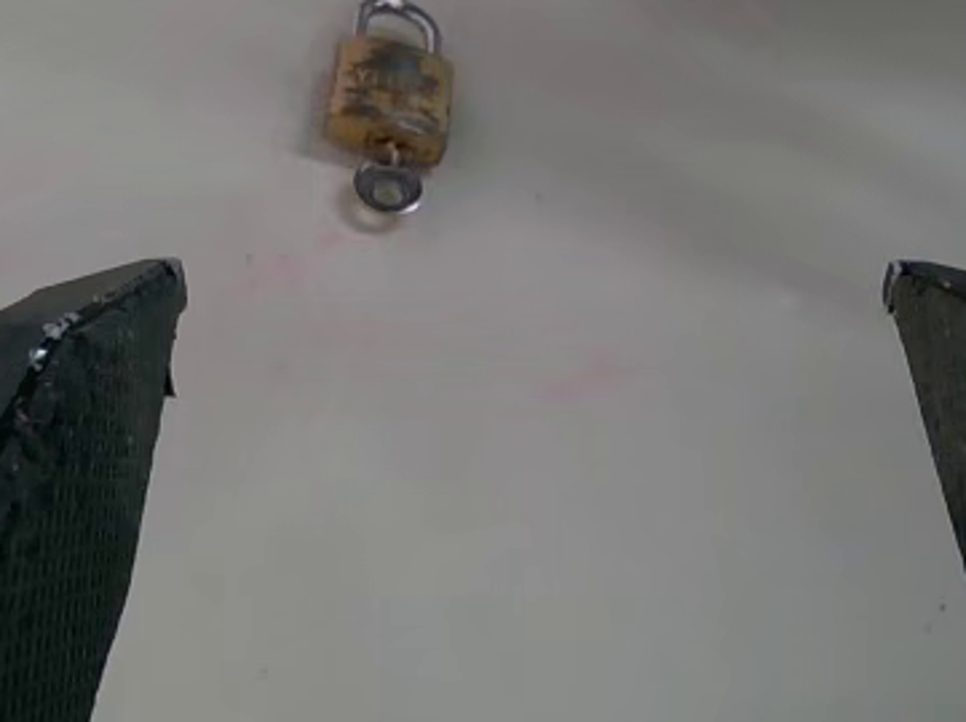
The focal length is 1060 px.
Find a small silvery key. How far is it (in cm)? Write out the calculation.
Position in the image: (383, 191)
Edges: (354, 189), (421, 189)
Size in the image = 421 - 354 = 67 px
Physical size: about 1.2 cm
Depth = focal length * physical size / size in the image = 1060 * 1.2 / 67 = 19.0 cm
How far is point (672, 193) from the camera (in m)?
0.199
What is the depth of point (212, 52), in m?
0.190
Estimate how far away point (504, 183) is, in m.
0.189
